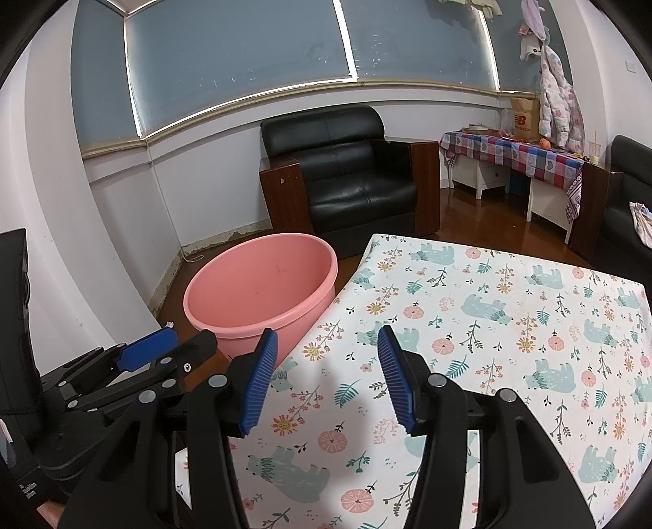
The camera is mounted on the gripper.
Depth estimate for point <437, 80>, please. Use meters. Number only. 1.486
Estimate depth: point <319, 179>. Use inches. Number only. 55.0
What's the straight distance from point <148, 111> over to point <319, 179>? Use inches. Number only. 53.6
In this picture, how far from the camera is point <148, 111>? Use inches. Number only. 45.5
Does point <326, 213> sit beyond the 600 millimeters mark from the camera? yes
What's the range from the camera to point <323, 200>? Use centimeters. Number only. 112.4
